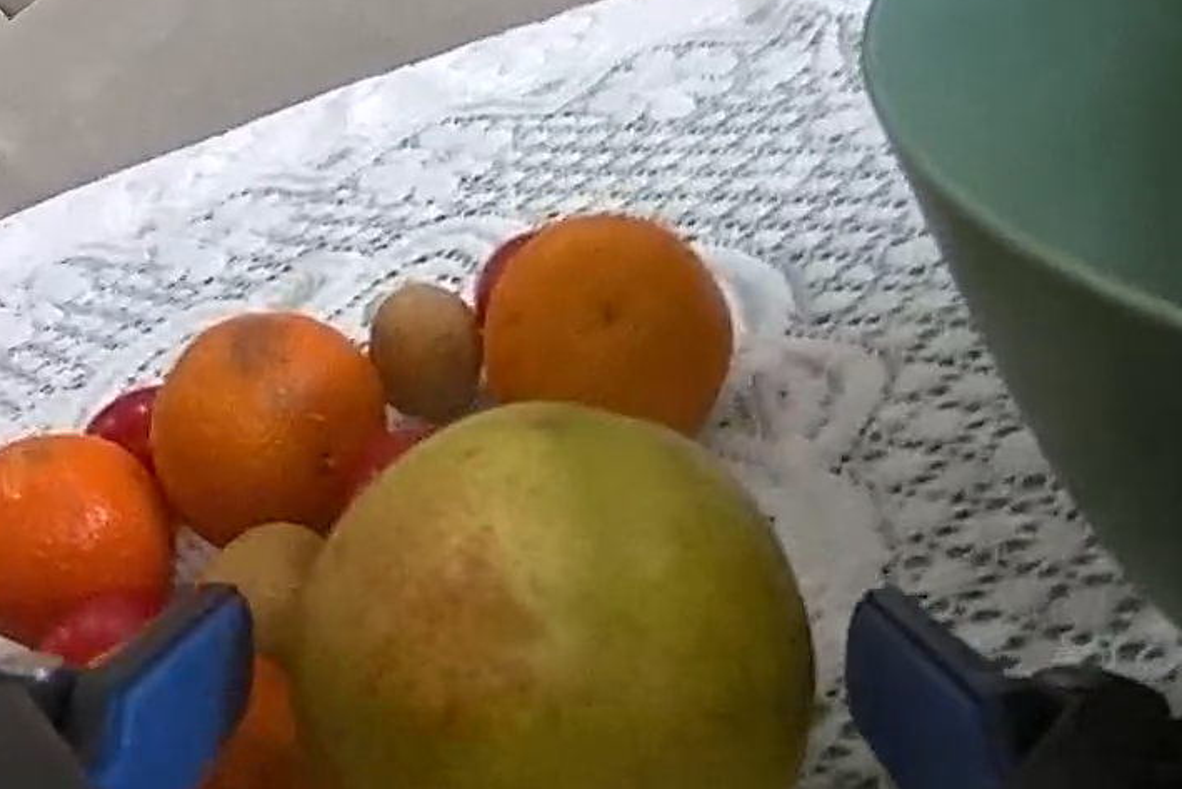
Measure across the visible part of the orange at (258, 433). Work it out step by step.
Actual size ≈ 4.6 cm
Edges: (205, 540), (315, 320)
Size in pixels = √((315 − 205)² + (540 − 320)²) = 246 px
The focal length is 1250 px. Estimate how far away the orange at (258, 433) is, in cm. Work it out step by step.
Distance = focal length × actual size / size in pixels = 1250 × 4.6 / 246 = 23.4 cm
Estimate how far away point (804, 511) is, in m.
0.206
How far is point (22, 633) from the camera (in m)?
0.212
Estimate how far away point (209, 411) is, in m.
0.221
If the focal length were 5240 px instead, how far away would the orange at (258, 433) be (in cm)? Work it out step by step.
Distance = focal length × actual size / size in pixels = 5240 × 4.6 / 246 = 98.0 cm
